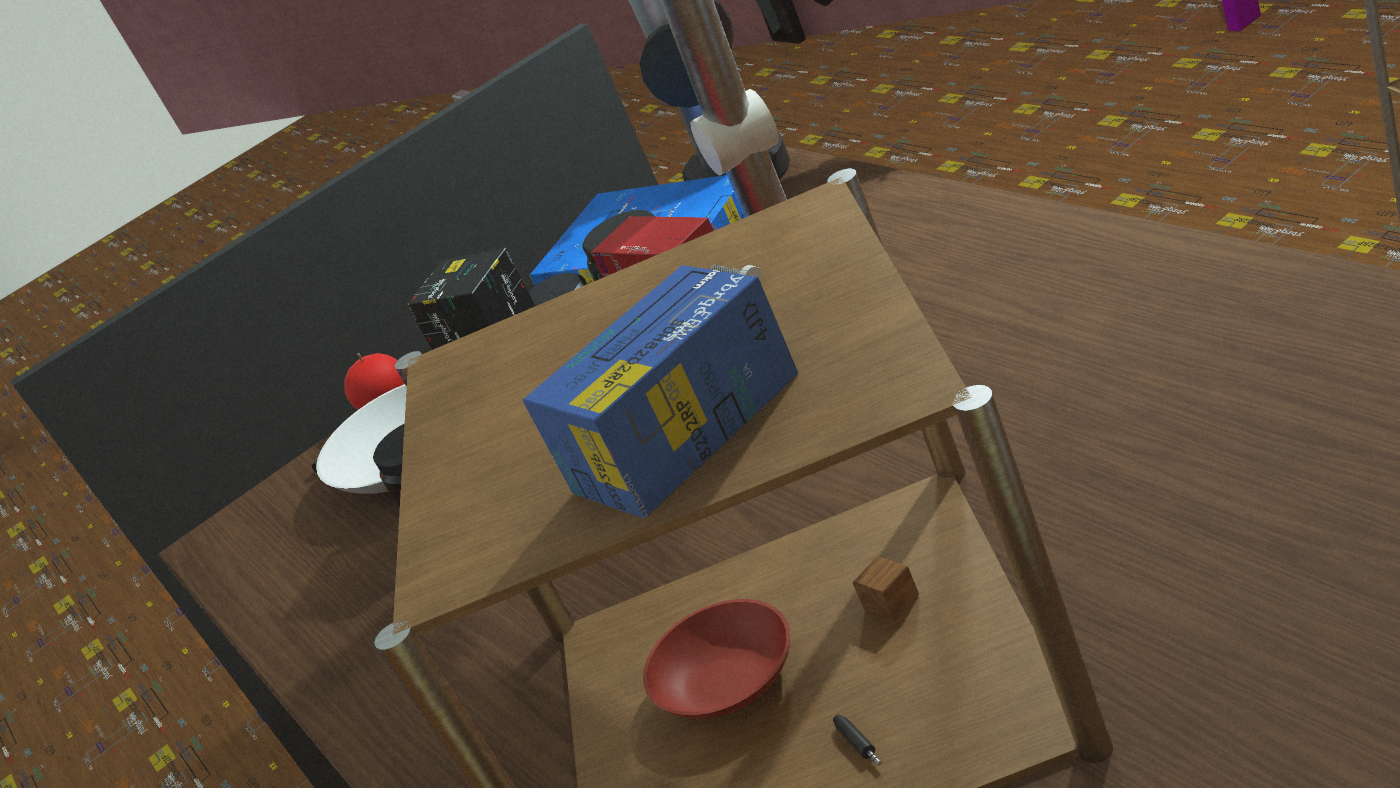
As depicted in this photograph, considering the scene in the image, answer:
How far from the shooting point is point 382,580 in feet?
4.609

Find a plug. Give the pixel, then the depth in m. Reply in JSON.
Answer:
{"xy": [855, 738], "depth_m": 1.003}

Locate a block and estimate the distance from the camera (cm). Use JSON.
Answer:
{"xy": [886, 588], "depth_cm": 108.1}

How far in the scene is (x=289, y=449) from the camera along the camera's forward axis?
201.3cm

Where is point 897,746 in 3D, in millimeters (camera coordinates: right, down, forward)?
(128, 229, 997)

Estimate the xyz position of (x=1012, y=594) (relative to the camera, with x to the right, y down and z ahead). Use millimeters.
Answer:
(218, 140, 1071)

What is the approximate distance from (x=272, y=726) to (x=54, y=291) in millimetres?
3759

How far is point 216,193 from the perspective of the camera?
5.585 metres

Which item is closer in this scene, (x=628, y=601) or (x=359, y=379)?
(x=628, y=601)

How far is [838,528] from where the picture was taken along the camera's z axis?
47.41 inches

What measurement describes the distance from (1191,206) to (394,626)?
8.327ft

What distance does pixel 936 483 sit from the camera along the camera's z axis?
47.38 inches

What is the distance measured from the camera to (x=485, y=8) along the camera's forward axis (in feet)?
16.958

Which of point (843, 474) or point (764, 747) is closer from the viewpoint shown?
point (764, 747)

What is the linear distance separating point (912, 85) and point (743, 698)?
3.196 meters

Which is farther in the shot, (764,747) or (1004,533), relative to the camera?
(764,747)

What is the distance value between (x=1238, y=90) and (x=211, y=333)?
7.770 feet

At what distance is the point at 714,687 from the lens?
110.3 cm

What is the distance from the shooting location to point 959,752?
0.973 metres
